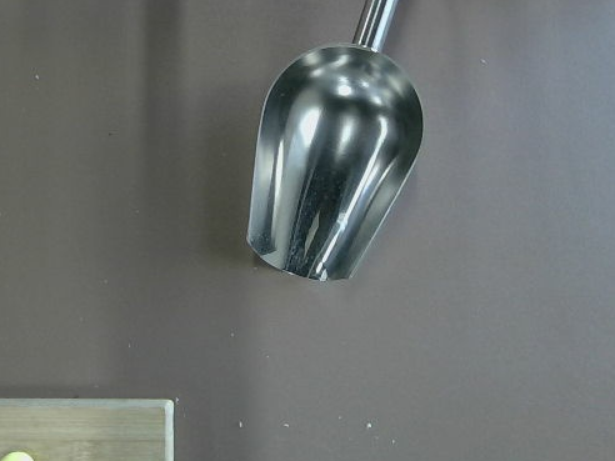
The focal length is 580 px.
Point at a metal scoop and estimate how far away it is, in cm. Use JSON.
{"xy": [340, 133], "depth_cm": 35.8}
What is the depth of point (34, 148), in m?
0.390
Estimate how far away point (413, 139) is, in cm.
34.6
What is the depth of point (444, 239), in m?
0.374
